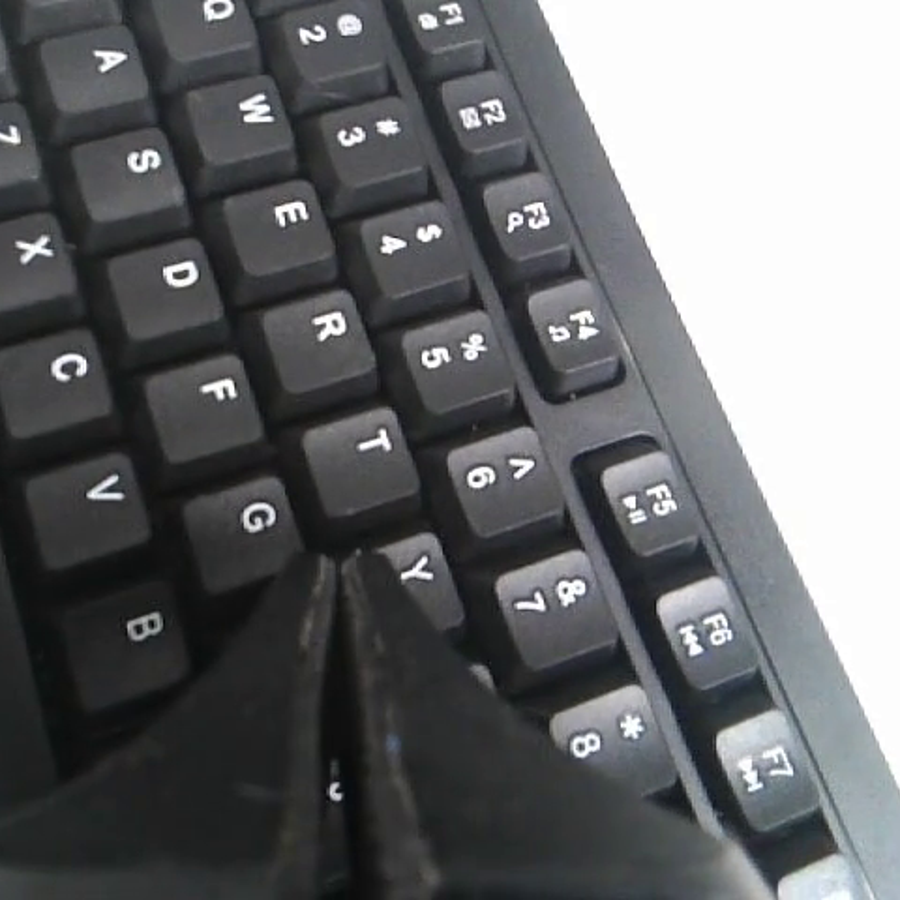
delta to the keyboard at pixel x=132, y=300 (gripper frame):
29mm to the left / 42mm up / 31mm forward
